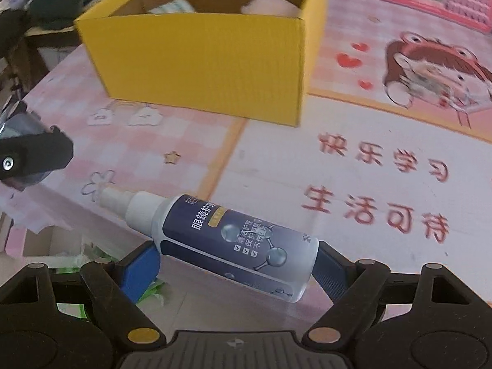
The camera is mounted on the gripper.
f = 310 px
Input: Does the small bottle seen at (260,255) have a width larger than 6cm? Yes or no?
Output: No.
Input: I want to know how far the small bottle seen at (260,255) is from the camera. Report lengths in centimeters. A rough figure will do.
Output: 11
